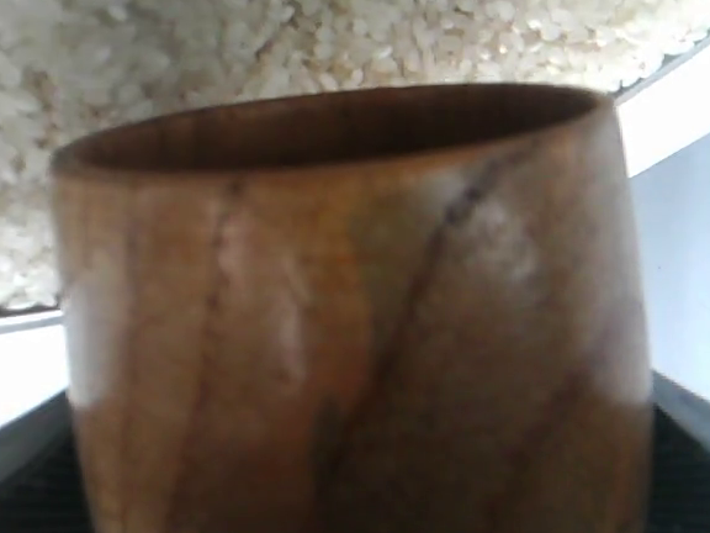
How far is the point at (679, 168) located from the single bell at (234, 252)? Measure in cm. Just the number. Not visible.
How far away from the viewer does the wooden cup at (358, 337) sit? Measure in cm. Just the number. 5.9
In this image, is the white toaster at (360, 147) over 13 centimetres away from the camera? Not in frame.
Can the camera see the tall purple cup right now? No.
